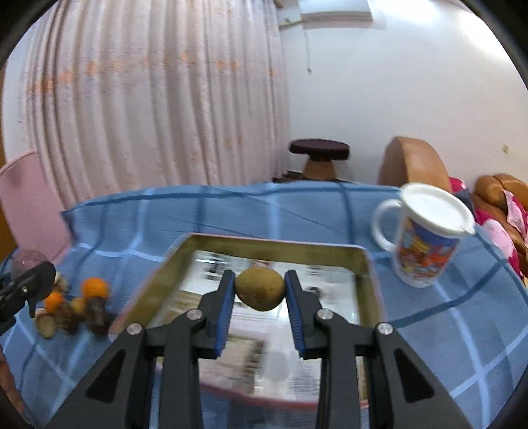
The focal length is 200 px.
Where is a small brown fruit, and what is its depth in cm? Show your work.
Pixel: (259, 286)
Edges: (238, 276), (282, 299)
Apparent span = √((282 - 238)² + (299 - 276)²) = 50 px
Real span ≈ 2.8 cm
Distance = focal length · real span / apparent span = 200 · 2.8 / 50 = 11.2 cm
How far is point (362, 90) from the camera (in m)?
1.613
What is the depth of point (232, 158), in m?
1.675
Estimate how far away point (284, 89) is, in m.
1.975
